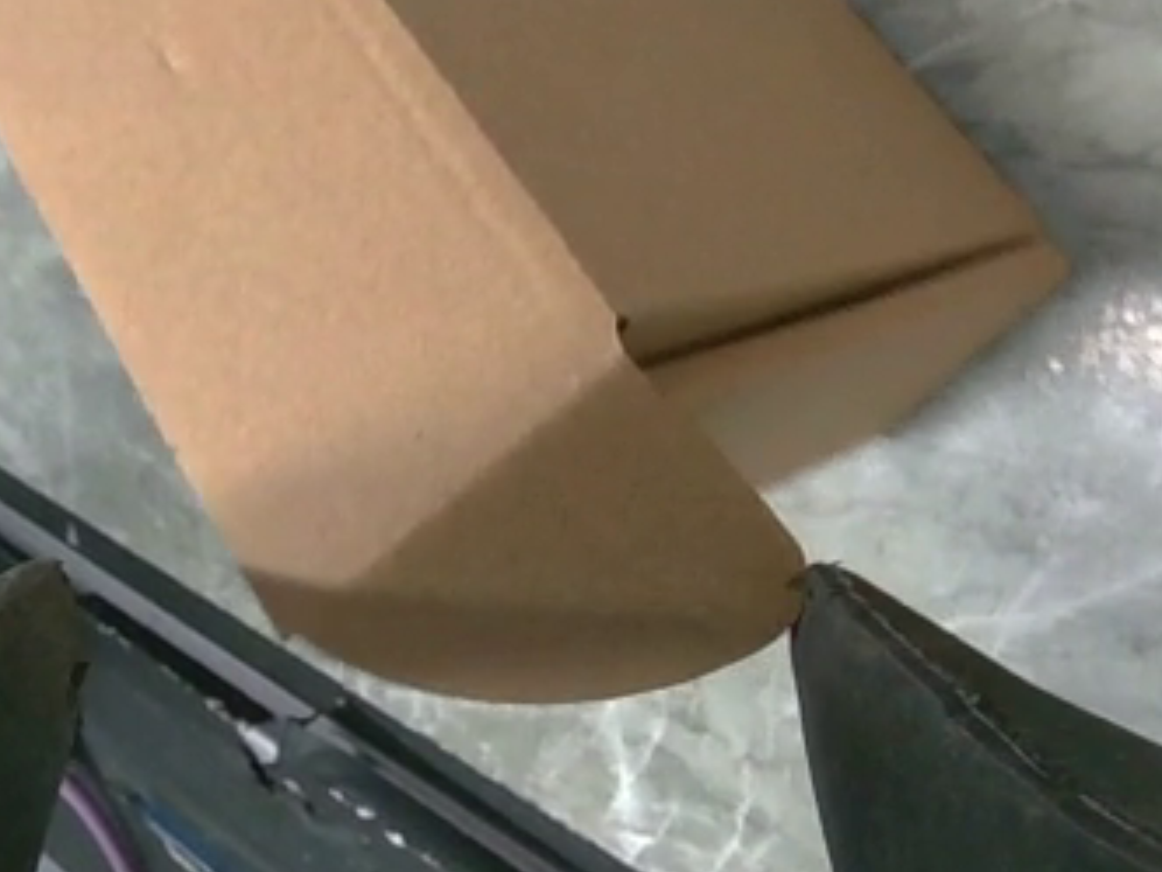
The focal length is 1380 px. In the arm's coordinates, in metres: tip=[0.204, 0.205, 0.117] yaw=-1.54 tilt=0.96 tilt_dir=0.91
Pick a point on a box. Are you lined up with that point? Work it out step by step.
Box: pixel (491, 194)
Spot straight below the gripper: (432, 600)
Error right in the picture ≈ 0.001 m
Error up in the picture ≈ 0.043 m
Picture right, in the arm's axes = (cos(yaw), sin(yaw)) = (cos(-1.54), sin(-1.54)) = (0.031, -1.000)
Picture up, in the arm's axes = (-sin(yaw), cos(yaw)) = (1.000, 0.031)
Move = error right * picture right + error up * picture up = 0.001 * (0.031, -1.000) + 0.043 * (1.000, 0.031) = (0.043, 0.000) m
Goal = tip + move = (0.204, 0.205) + (0.043, 0.000) = (0.247, 0.205) m
Length of the move = sqrt(0.043^2 + 0.000^2) = 0.043 m
Lined up (within 0.02 m)? 0.043 >= 0.02, so no
